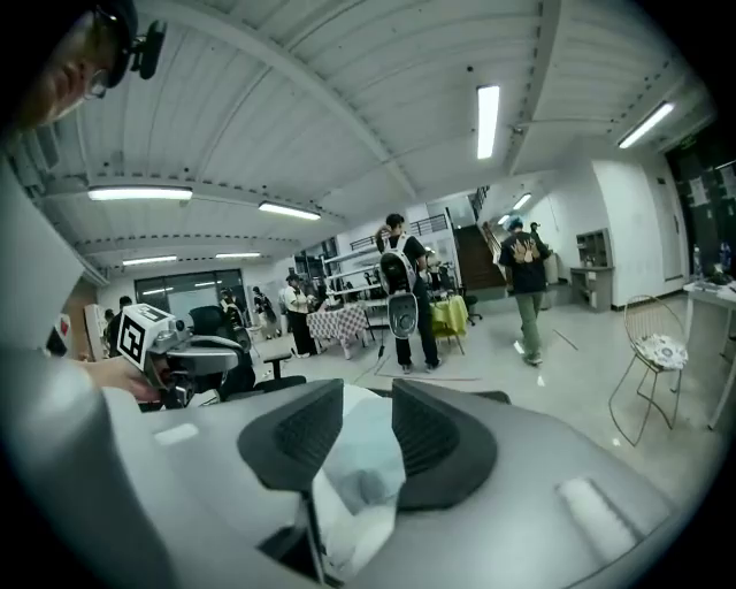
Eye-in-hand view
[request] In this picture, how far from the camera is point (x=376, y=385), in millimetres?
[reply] Around 1792 millimetres.
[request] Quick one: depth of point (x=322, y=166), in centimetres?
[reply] Estimated at 215.4 centimetres.
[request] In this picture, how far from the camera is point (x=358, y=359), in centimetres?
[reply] About 258.1 centimetres from the camera.
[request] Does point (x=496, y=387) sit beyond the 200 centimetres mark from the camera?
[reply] Nope
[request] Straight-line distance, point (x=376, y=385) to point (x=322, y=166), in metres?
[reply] ~3.017 metres
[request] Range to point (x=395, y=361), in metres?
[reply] Maybe 2.274 metres.
